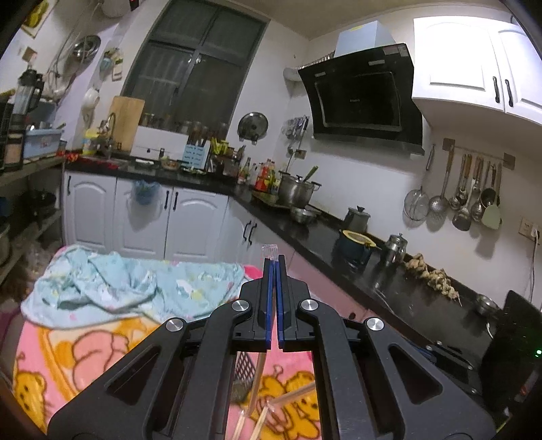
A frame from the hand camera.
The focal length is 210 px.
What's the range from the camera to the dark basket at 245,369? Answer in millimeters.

279

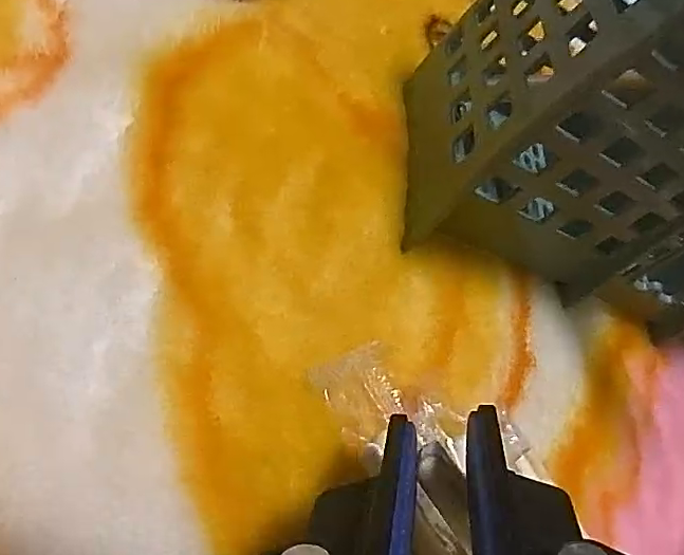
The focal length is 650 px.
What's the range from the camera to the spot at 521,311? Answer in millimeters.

181

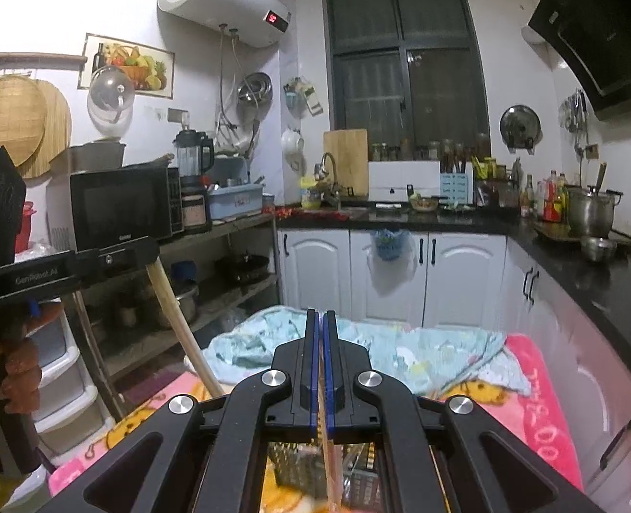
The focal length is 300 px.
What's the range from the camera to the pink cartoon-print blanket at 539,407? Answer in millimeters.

382

